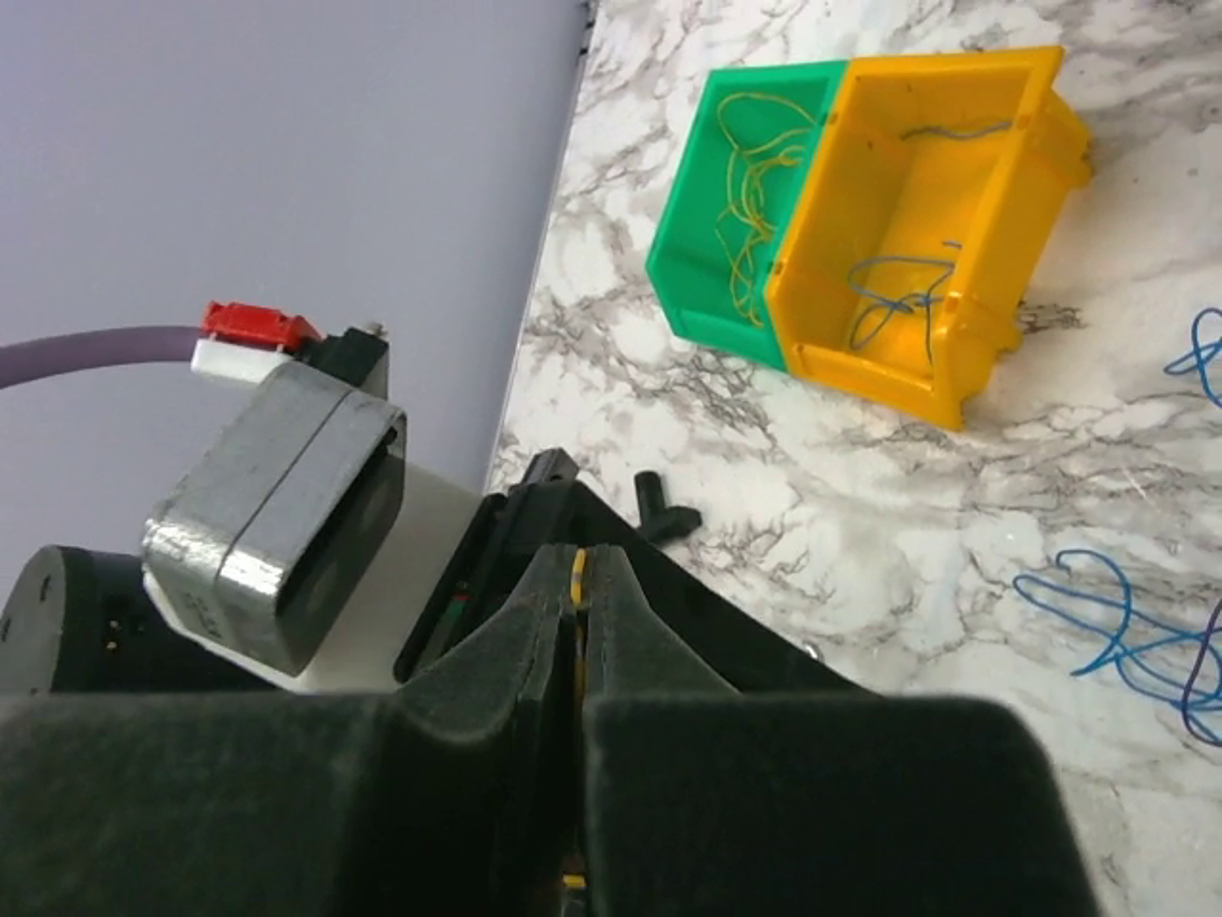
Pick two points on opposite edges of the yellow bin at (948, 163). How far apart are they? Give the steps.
True size ~ 13.0 cm
Edges: (811, 168), (1039, 253)
Apparent size = sqrt((1039 - 811)**2 + (253 - 168)**2) = 243 px
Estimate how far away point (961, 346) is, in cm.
37.0
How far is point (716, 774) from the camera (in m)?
0.031
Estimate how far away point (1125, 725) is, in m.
0.345
